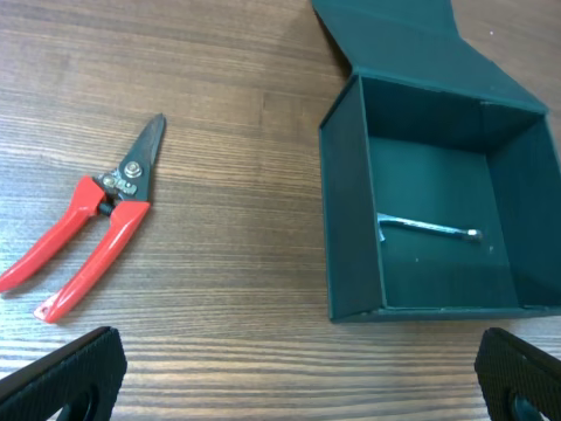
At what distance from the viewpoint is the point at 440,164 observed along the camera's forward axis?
1.253ft

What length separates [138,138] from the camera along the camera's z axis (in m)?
0.302

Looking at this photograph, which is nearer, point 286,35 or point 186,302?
point 186,302

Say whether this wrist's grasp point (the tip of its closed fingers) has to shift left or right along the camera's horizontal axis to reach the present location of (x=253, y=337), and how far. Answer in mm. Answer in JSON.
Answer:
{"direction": "left", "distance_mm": 24}

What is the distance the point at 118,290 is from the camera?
267 mm

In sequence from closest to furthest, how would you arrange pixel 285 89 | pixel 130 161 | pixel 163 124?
pixel 130 161 → pixel 163 124 → pixel 285 89

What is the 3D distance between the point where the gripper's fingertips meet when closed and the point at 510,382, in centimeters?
4.8

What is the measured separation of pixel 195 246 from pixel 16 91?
0.179 metres

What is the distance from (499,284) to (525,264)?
3.0 cm

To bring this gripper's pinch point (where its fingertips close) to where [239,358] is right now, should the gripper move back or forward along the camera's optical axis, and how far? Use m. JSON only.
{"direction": "forward", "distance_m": 0.176}

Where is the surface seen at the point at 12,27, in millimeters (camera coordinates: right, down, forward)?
(-214, -146, 314)

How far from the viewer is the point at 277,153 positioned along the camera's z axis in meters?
0.337

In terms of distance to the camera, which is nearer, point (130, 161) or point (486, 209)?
point (130, 161)

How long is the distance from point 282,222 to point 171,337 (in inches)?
4.72

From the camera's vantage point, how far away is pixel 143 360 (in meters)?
0.256

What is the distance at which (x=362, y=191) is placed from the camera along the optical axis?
0.266 meters

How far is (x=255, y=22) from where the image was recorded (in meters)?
0.383

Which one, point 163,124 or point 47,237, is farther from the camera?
point 163,124

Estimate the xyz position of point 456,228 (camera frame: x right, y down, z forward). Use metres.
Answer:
(0.172, 0.018, 0.360)

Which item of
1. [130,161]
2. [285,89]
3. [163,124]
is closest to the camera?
[130,161]

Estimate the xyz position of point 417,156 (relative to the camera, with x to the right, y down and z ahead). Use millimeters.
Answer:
(140, -55, 378)

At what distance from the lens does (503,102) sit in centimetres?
32.3

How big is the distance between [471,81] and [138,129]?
0.293 meters

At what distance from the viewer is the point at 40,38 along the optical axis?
317mm

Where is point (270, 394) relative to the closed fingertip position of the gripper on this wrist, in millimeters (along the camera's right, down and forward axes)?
(-12, 96, 173)

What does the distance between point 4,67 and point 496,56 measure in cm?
52.6

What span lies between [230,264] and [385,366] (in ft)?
0.480
